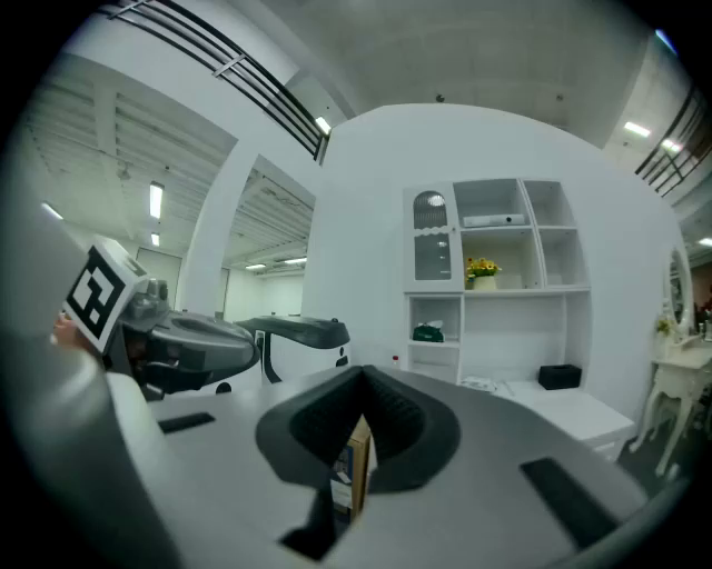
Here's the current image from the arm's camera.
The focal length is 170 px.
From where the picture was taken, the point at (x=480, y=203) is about 879 mm away.
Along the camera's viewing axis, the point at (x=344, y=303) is 1324 mm out.
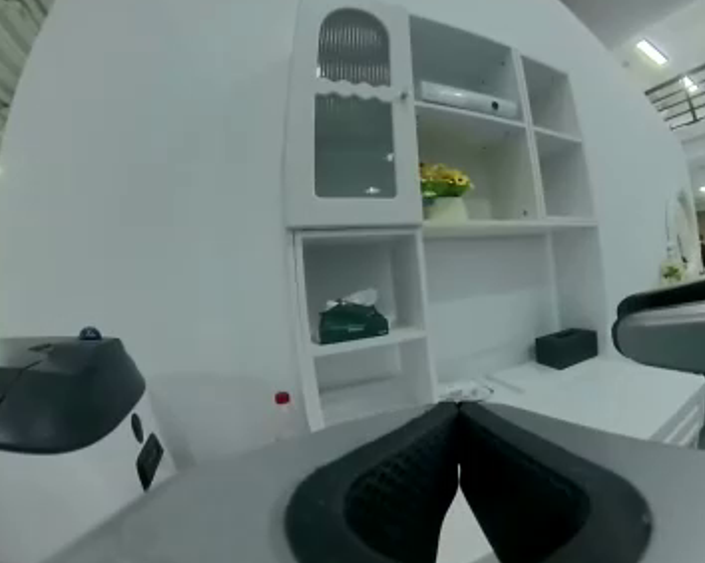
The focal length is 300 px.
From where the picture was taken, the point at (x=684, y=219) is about 1260 mm away.
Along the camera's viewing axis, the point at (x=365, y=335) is 682 mm out.
